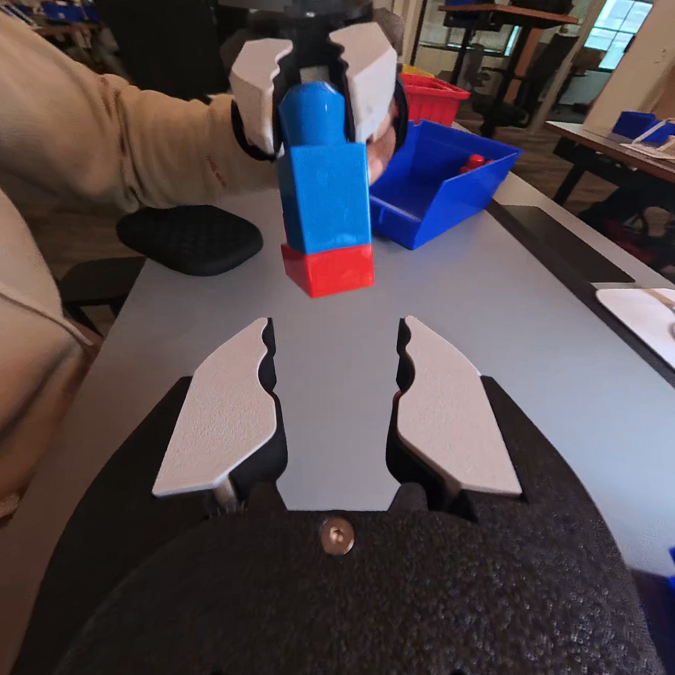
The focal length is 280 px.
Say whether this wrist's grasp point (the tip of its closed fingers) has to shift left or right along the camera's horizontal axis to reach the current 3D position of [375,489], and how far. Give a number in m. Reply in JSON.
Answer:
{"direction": "right", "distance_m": 0.027}

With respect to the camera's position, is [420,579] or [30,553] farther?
[30,553]

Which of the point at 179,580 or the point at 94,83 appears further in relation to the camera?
the point at 94,83

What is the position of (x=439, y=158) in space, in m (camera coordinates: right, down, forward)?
(0.209, -0.367, 0.579)

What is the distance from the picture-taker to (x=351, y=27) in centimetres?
14.6

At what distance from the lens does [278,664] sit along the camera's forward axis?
0.122ft

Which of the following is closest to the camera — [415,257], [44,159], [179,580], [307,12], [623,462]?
[179,580]

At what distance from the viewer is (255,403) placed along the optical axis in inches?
3.19

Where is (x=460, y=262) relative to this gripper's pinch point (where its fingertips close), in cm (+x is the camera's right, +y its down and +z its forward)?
(18.1, -10.1, 27.0)

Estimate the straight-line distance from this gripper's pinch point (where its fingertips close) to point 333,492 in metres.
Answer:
0.127

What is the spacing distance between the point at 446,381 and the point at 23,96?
15.94 inches

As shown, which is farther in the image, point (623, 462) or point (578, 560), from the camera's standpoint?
point (623, 462)

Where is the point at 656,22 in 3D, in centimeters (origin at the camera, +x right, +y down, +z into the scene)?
(359.9, -355.5, 319.5)

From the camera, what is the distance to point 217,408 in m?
0.079

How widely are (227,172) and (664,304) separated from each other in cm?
58.4

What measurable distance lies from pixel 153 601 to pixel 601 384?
0.383m

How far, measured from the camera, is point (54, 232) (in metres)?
1.658

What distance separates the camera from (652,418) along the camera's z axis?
267mm

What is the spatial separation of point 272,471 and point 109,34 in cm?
477.3

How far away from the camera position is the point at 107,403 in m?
0.222

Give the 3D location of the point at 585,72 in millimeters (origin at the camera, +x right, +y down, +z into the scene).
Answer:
(3816, -4082, 4364)

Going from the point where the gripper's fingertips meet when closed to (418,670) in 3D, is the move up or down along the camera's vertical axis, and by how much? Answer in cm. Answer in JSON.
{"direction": "down", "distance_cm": 5.2}

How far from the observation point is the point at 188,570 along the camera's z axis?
0.045 metres

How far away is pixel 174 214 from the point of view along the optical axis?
0.386m

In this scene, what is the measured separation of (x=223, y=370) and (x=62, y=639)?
6.2cm

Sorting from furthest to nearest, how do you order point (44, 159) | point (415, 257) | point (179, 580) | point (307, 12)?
1. point (415, 257)
2. point (44, 159)
3. point (307, 12)
4. point (179, 580)

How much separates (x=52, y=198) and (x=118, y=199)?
2.44 inches
